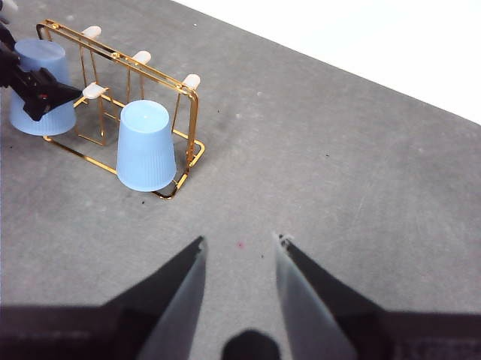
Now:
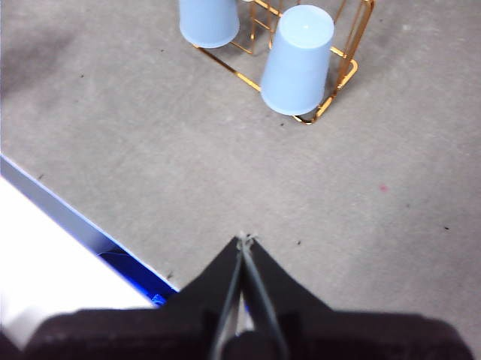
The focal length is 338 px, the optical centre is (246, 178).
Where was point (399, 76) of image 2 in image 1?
[239, 152]
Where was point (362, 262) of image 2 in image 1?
[232, 316]
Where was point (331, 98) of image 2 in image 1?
[185, 175]
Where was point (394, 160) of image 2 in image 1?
[246, 219]
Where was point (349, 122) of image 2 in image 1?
[204, 193]
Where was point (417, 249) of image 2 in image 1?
[276, 293]
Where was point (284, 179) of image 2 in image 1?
[150, 253]
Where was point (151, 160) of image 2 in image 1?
[0, 258]
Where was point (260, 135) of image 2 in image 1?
[122, 215]
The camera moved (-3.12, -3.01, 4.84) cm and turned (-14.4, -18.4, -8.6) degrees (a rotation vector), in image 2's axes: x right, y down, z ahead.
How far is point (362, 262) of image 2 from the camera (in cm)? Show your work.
Same point in image 1: (232, 316)
Lens distortion: small
Corrected for the turn = (232, 316) rotated by (14.4, 18.4, 8.6) degrees = (327, 231)
Parallax in x = 327 − 362 = -35 px
Pixels from centre = 327 − 246 = 81 px
Depth = (focal length × move right − pixels from centre × move ahead) / parallax = (338 × (-3.12) − 81 × 4.84) / (-35) = (-1054.56 − 392.04) / (-35) = -1446.6 / (-35) = 41.3 cm
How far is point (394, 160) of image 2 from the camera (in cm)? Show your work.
Same point in image 1: (246, 219)
Lens distortion: small
Corrected for the turn = (246, 219) rotated by (14.4, 18.4, 8.6) degrees = (359, 141)
Parallax in x = 359 − 394 = -35 px
Pixels from centre = 359 − 246 = 113 px
Depth = (focal length × move right − pixels from centre × move ahead) / parallax = (338 × (-3.12) − 113 × 4.84) / (-35) = (-1054.56 − 546.92) / (-35) = -1601.48 / (-35) = 45.8 cm
